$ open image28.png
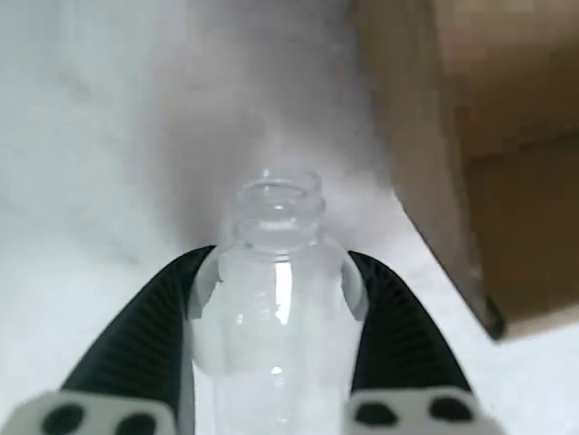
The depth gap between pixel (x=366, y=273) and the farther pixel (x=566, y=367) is 4.9 cm.
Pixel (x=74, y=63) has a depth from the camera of 11.6 cm.
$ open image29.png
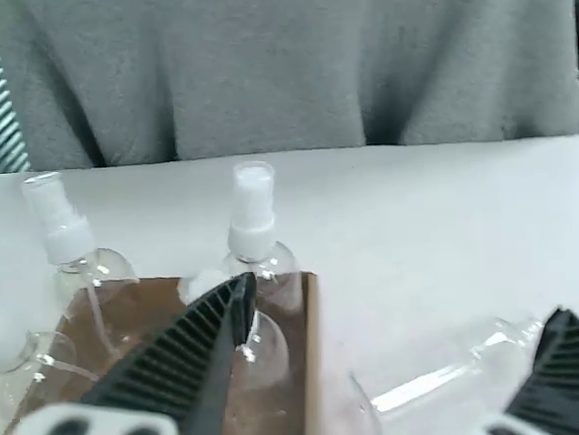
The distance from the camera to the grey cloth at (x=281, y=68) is 43.1 cm.
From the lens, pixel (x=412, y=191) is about 43.3 cm away.
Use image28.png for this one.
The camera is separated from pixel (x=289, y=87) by 12.1 cm.
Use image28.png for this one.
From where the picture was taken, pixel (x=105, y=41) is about 11.4 cm away.
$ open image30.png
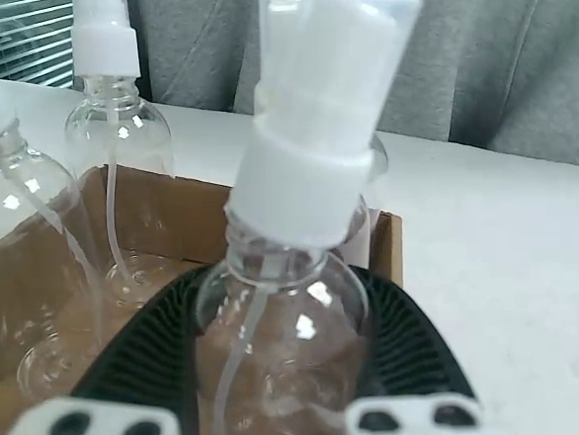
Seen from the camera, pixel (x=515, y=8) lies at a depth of 34.8 cm.
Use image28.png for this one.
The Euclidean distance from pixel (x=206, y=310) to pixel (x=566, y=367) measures 14.0 cm.
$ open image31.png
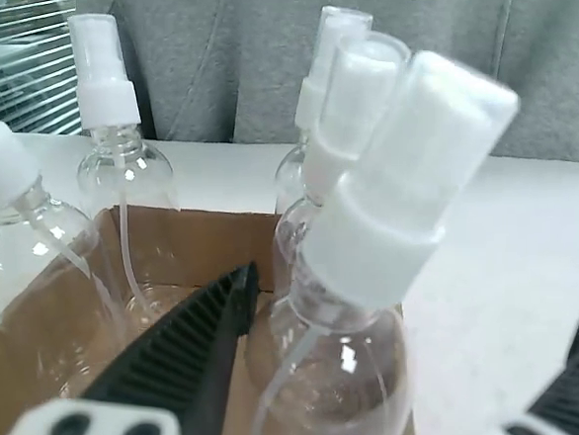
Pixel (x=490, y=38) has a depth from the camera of 36.8 cm.
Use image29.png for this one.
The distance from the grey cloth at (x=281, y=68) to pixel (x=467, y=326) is 28.3 cm.
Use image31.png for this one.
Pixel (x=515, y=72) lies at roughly 37.6 cm from the camera.
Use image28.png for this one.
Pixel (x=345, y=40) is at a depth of 11.7 cm.
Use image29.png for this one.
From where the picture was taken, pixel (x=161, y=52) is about 42.5 cm away.
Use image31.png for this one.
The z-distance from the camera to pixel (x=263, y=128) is 44.6 cm.
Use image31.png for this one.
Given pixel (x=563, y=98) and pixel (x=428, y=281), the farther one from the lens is pixel (x=563, y=98).
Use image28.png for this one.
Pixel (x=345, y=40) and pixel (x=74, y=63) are 7.1 cm apart.
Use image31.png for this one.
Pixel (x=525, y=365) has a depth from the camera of 23.4 cm.
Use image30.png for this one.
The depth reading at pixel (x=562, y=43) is 35.3 cm.
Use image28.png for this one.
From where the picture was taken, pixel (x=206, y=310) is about 11.9 cm away.
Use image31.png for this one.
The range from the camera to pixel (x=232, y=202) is 37.3 cm.
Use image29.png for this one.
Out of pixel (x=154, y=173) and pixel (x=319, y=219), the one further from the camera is pixel (x=154, y=173).
